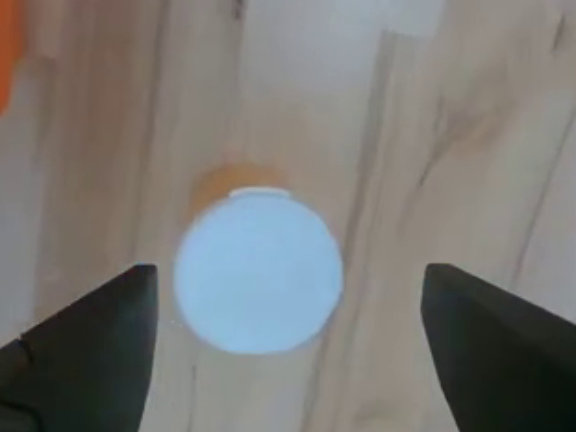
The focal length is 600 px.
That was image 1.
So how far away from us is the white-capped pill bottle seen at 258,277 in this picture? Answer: 6.3 in
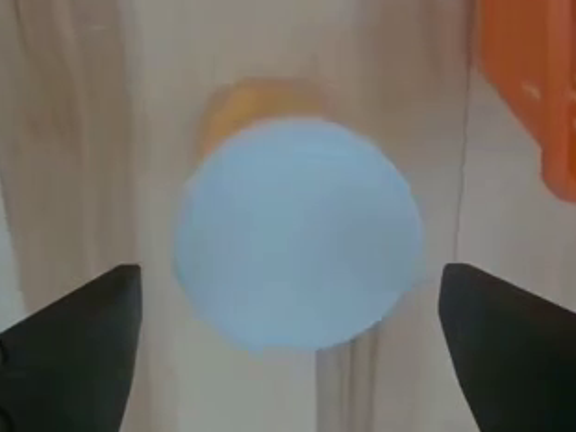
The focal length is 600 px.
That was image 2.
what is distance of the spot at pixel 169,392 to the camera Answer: 7.7 in
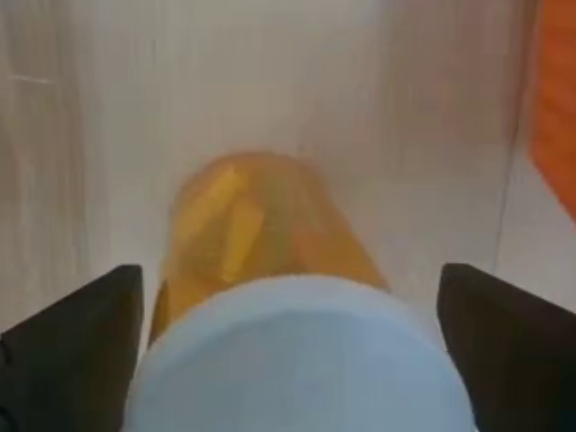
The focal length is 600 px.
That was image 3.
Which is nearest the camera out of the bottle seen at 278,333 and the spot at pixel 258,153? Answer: the bottle seen at 278,333
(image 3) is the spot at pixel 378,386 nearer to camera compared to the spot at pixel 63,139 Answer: yes
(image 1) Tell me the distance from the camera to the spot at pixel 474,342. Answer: 3.6 in
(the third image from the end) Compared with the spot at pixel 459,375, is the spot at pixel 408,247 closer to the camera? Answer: no
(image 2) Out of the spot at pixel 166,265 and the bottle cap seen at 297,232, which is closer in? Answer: the bottle cap seen at 297,232
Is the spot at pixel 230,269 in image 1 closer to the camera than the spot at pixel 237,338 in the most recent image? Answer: no
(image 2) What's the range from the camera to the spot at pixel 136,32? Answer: 6.0 in
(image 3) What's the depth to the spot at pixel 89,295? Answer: 3.5 in
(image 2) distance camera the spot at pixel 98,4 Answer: 5.9 in
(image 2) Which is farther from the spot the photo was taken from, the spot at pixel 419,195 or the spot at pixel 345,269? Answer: the spot at pixel 419,195
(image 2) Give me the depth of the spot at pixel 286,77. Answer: 6.4 in
